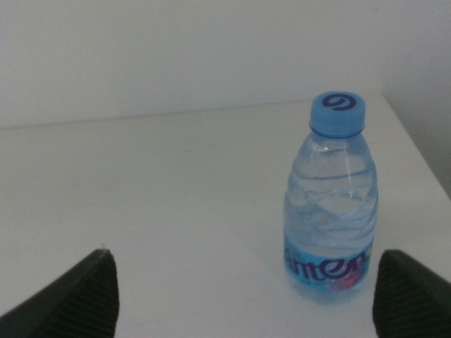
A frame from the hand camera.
The depth of the blue cap is two hundred forty-five millimetres.
The breadth of the bottle is about sixty-two millimetres.
Edge to edge, the blue cap spans thirty millimetres.
The picture puts the bottle at a depth of two hundred seventy-six millimetres.
